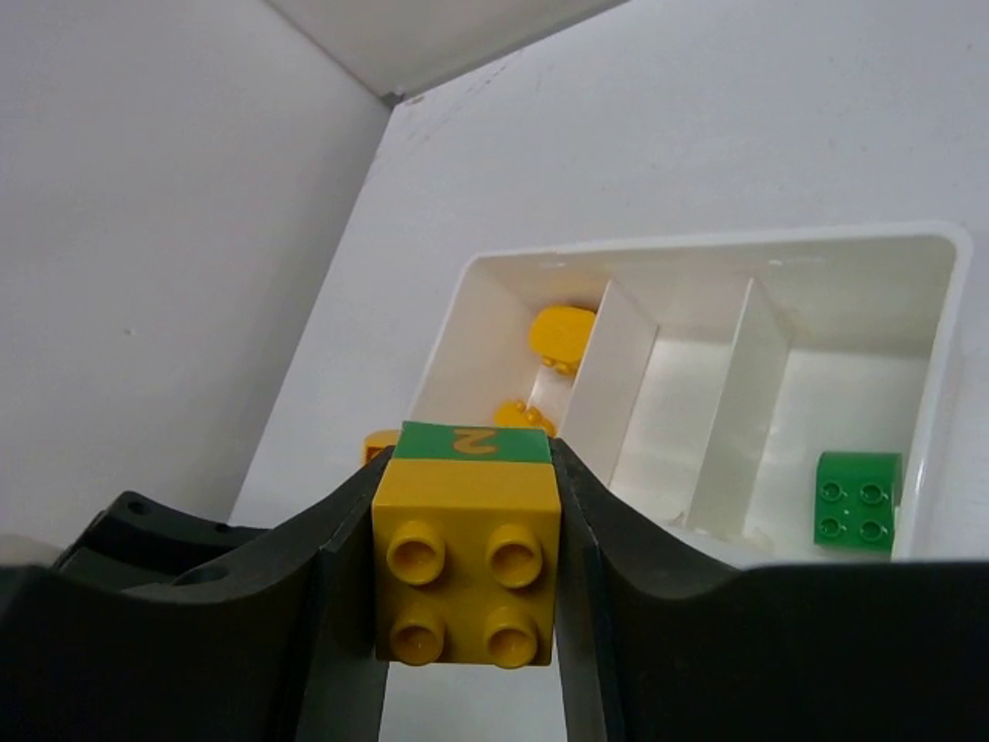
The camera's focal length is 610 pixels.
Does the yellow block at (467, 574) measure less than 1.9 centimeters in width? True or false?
false
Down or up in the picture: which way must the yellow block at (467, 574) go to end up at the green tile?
up
